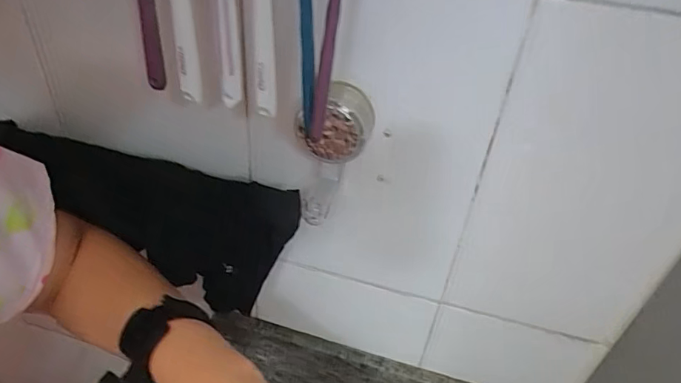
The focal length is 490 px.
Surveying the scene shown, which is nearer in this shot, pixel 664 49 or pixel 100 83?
pixel 664 49

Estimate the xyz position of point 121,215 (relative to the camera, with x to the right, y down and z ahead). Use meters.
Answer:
(-0.187, 0.020, 0.413)

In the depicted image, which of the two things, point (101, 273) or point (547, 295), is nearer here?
point (101, 273)

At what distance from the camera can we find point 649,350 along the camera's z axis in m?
0.437

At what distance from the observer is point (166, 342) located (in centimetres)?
31.5

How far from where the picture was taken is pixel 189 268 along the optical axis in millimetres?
433

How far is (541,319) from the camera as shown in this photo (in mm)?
474

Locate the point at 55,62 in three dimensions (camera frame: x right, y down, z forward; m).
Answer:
(-0.252, -0.114, 0.430)

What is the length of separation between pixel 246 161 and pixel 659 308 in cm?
37.7

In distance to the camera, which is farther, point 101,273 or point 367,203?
point 367,203

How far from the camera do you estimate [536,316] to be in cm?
47.3

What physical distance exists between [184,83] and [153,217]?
0.136 m

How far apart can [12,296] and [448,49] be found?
39.3cm

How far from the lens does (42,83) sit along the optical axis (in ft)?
1.471

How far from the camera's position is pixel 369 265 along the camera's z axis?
48.7 centimetres

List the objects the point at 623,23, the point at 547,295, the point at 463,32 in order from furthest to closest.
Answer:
the point at 547,295 > the point at 463,32 > the point at 623,23

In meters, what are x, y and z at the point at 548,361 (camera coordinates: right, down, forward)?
(0.214, 0.174, 0.498)

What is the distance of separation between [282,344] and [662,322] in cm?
38.2

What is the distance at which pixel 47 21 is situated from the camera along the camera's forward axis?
407mm

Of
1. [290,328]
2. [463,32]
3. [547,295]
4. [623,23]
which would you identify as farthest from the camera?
[290,328]

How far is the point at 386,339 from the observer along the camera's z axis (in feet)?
1.814

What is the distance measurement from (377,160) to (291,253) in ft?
0.501
